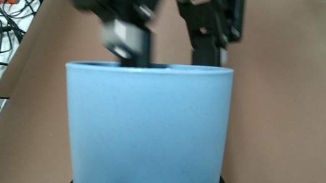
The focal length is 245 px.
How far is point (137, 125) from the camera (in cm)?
8.6
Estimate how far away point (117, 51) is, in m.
0.13
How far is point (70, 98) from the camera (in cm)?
9.6
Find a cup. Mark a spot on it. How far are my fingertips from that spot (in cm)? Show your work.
Where the fingertips would meet: at (151, 174), depth ≈ 16.4 cm
Cup: at (150, 143), depth ≈ 8.8 cm
Forward = object depth − fingertip depth = 8.8 − 16.4 = -7.6 cm
Right of the fingertips ≈ 0.4 cm
Down from the fingertips ≈ -4.0 cm
Distance = √(forward² + right² + down²) = √((-7.6)² + 0.4² + (-4.0)²) = 8.6 cm
